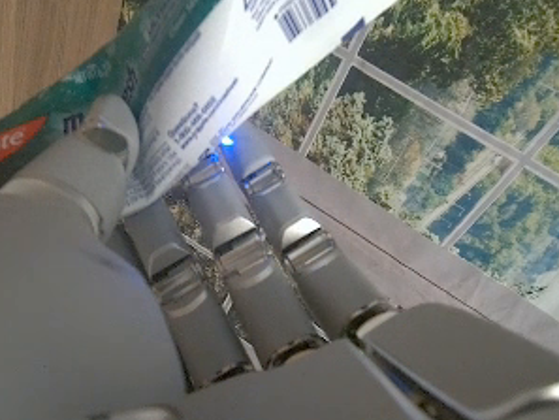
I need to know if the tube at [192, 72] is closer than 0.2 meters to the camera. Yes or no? yes
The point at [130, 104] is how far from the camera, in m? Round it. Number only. 0.12
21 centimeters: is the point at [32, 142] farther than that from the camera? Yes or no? no
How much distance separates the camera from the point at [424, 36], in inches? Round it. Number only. 18
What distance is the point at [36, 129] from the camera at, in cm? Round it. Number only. 13
